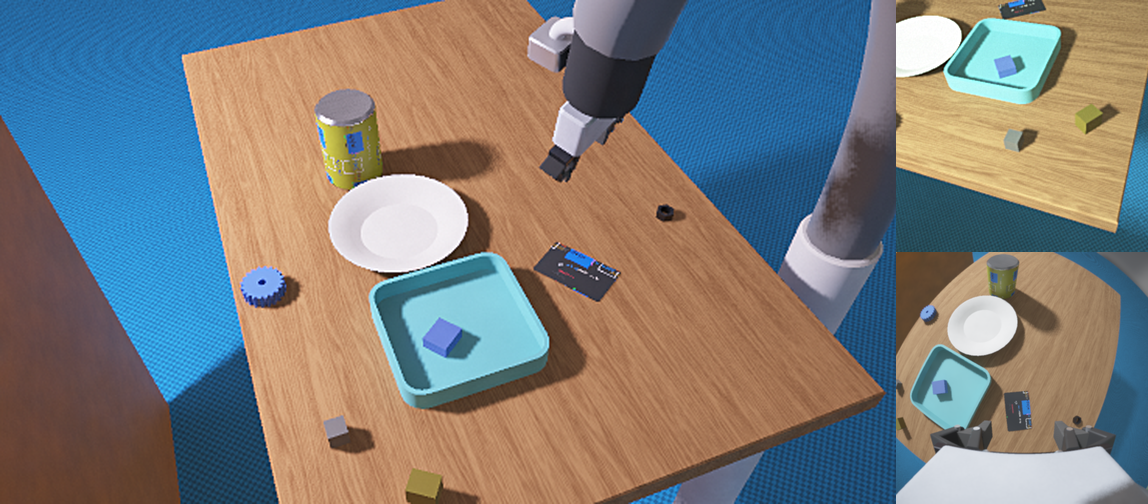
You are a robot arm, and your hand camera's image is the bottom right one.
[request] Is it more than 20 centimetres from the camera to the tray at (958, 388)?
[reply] yes
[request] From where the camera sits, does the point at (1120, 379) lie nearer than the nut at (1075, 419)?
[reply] no
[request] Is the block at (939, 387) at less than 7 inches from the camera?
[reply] no
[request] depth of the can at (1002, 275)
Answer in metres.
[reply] Maybe 0.217 metres.
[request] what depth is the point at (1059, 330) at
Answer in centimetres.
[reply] Its depth is about 31.6 centimetres.
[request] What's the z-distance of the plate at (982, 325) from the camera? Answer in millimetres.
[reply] 284 millimetres.
